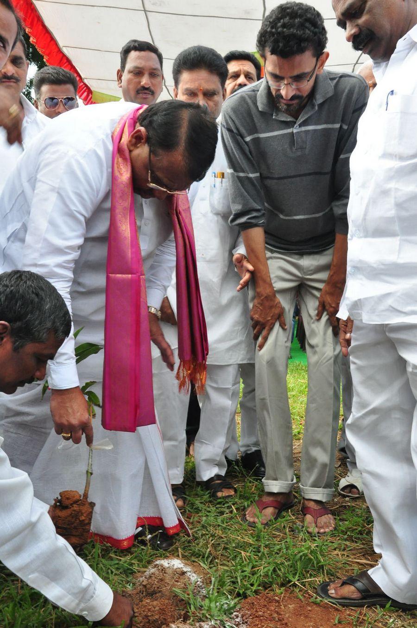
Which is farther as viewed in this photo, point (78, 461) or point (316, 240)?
point (316, 240)

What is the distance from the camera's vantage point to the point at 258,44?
301 centimetres

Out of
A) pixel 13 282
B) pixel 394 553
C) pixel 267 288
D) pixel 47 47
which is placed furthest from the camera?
pixel 47 47

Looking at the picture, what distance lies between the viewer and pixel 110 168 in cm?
246

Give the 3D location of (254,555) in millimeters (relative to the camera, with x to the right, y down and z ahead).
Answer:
(193, 1015, 2646)

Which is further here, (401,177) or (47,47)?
(47,47)

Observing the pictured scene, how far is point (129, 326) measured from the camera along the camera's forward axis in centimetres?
247

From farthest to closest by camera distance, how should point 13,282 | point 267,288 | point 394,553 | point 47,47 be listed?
point 47,47
point 267,288
point 394,553
point 13,282

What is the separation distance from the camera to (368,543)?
2.87 meters

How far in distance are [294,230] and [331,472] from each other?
1.22m

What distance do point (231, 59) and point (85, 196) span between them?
2.47m

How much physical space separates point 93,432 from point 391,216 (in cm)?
151

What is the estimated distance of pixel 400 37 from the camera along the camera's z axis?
2.22 metres

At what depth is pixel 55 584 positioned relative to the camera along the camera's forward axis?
1.76 m

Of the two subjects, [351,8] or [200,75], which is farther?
[200,75]

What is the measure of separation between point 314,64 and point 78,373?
5.93ft

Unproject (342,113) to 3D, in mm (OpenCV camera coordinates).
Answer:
(651, -978, 3074)

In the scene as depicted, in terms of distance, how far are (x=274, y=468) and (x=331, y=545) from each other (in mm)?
483

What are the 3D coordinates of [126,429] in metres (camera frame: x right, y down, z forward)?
(-0.32, 0.45, 2.48)

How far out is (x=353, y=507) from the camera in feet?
10.8

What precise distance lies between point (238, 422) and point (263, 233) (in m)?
2.39

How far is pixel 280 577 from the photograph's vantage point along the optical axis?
2502mm

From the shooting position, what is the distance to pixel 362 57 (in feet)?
23.0
